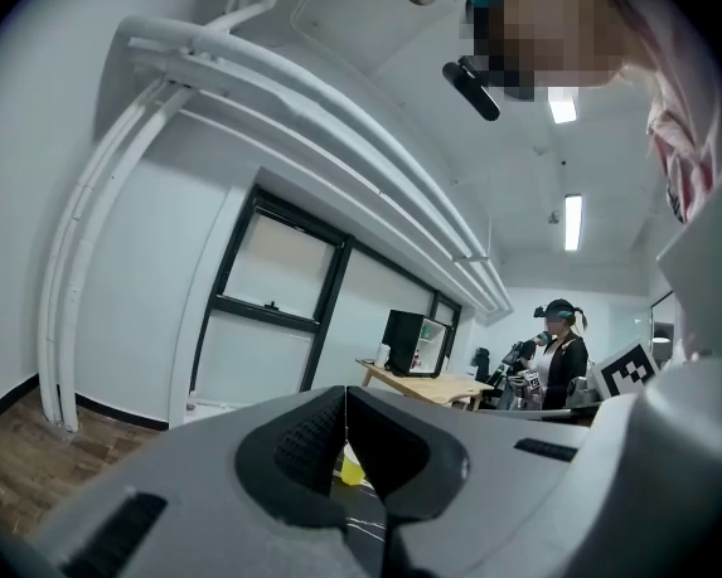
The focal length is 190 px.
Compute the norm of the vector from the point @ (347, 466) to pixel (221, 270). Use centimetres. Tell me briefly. roughly 134cm
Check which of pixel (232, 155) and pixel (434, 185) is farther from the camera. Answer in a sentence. Pixel (434, 185) sits farther back.
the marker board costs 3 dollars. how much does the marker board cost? it costs 3 dollars.
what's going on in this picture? a wide-angle view past a gripper's black jaws shows a white room with pipes, dark-framed windows, a wooden table and people wearing headgear.
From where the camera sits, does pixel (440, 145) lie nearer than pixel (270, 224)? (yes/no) no
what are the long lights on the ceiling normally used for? they're used to light up the room.
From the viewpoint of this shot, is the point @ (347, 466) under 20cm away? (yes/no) no
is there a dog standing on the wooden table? no, there's no dog there.
